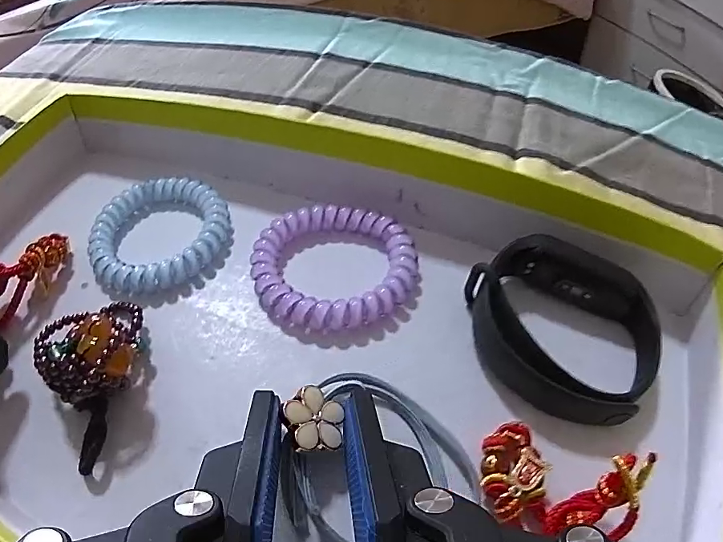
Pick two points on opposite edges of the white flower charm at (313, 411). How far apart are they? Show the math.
Physical size ≈ 1.6 cm
Edges: (312, 384), (316, 449)
Size in pixels = √((316 - 312)² + (449 - 384)²) = 65 px
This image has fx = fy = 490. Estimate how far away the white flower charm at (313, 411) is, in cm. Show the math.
Depth = focal length × physical size / size in pixels = 490 × 1.6 / 65 = 12.1 cm
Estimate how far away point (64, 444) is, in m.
0.127
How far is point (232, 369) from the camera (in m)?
0.141
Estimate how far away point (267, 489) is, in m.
0.084
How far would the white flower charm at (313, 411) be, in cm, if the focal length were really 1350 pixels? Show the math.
Depth = focal length × physical size / size in pixels = 1350 × 1.6 / 65 = 33.2 cm
